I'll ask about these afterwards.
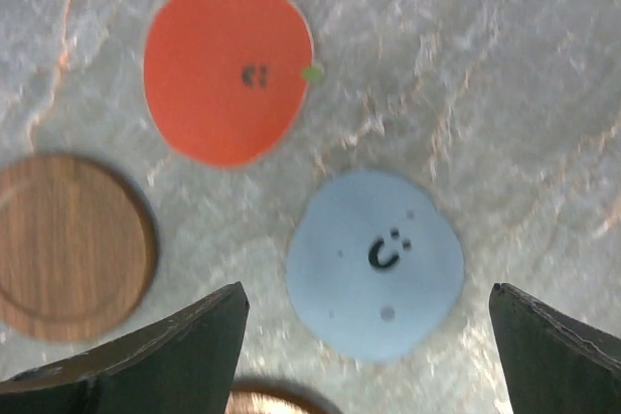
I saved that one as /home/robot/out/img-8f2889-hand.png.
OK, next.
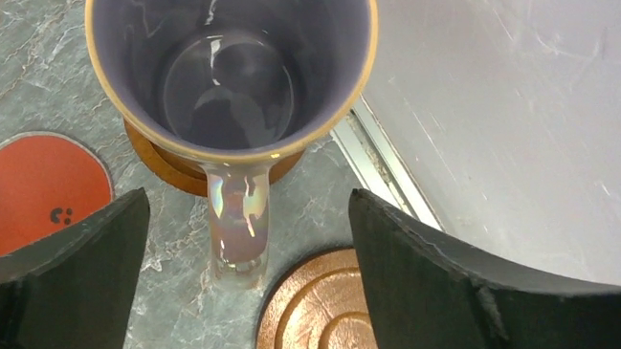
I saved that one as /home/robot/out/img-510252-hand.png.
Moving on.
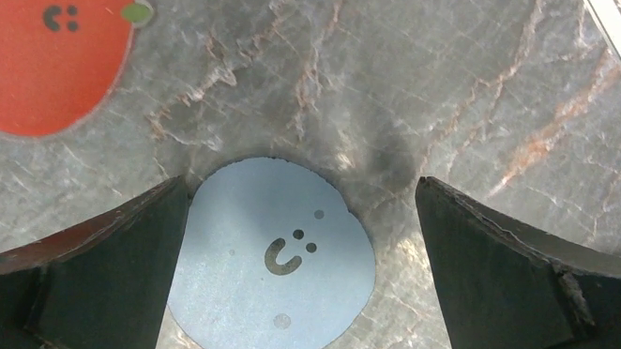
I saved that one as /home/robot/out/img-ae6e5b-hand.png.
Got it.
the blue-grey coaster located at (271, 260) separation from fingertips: 0.034 m
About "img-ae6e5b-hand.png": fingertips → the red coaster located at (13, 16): 0.117 m
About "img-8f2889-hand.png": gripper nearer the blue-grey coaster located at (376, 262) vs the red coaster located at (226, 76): the blue-grey coaster
